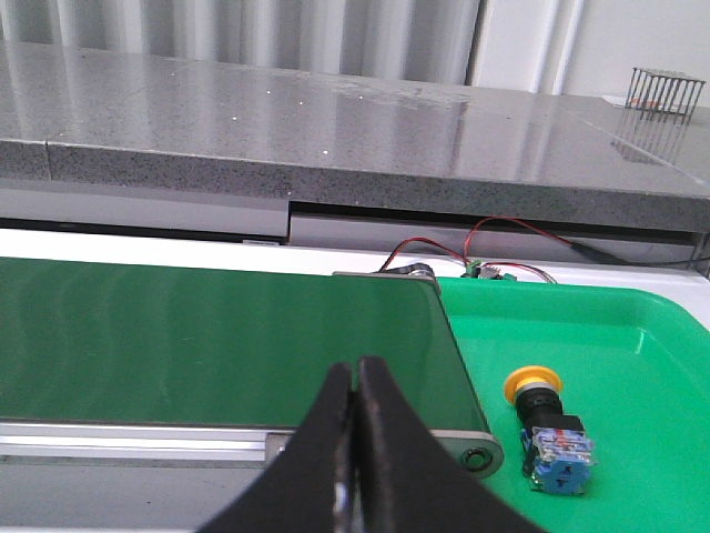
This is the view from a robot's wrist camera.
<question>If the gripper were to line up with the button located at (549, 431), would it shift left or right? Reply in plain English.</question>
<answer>Right, that's it.</answer>
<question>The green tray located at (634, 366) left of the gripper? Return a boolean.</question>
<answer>false</answer>
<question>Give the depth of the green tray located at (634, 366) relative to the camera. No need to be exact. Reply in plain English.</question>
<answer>The green tray located at (634, 366) sits about 17 inches away.</answer>
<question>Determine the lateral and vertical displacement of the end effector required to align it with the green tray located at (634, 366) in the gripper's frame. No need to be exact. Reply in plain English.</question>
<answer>The alignment correction needed for the green tray located at (634, 366) in the gripper's own frame is 9 inches right and 7 inches down.</answer>
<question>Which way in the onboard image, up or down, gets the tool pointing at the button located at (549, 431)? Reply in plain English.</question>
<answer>I'd say down.</answer>
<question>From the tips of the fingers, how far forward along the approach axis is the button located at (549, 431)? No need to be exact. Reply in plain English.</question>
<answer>7 inches from the fingertips.</answer>
